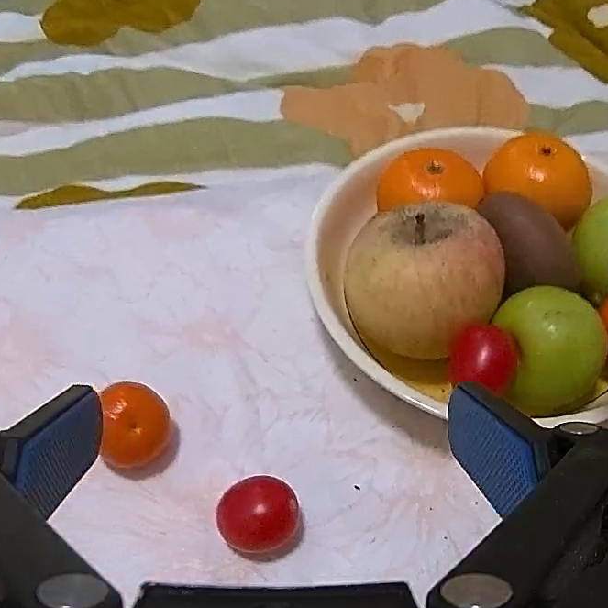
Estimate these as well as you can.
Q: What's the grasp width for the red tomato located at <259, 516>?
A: 1.3 in.
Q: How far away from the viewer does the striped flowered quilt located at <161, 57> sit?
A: 33.4 in.
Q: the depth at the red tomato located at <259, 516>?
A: 9.9 in.
